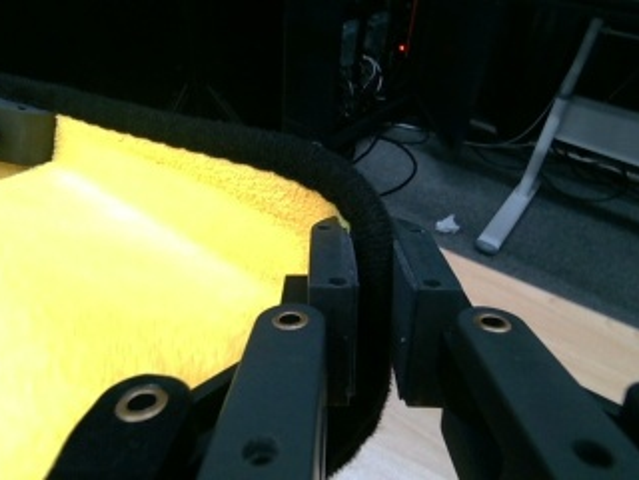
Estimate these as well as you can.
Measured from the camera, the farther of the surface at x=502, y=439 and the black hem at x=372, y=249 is the black hem at x=372, y=249.
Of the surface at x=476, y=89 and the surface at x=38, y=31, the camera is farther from the surface at x=476, y=89.
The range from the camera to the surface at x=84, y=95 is 0.17 m.
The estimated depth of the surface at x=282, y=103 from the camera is 1.30 m.
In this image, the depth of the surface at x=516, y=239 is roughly 1.36 m.
